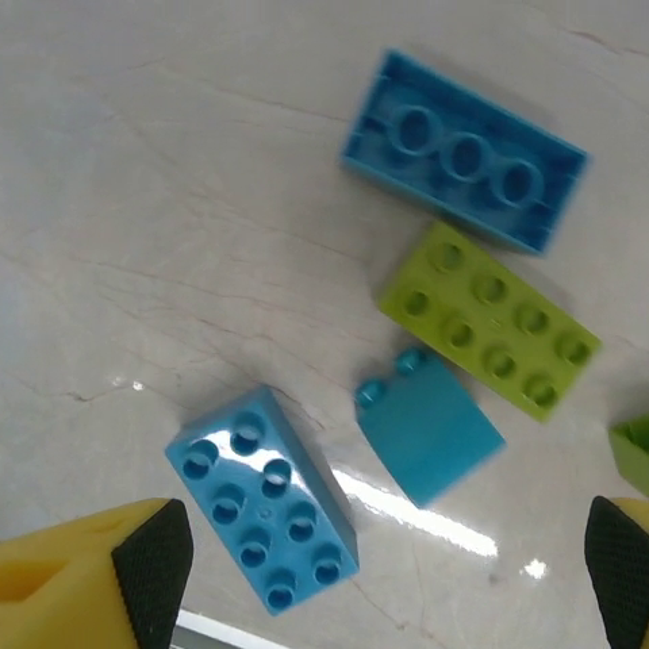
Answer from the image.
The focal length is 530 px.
For someone facing the lens head-on, which arm, left or right, would have to reach across their body to touch the upturned blue brick near <463, 148>?
Answer: Right
If paint floods the photo upward from the bottom, does the lime brick near <491, 319> stay clear of it longer than the upturned blue brick near <463, 148>?
Answer: No
Which of the upturned blue brick near <463, 148> or the lime brick near <491, 319> leaves more empty space between itself and the bottom of the image?
Answer: The upturned blue brick
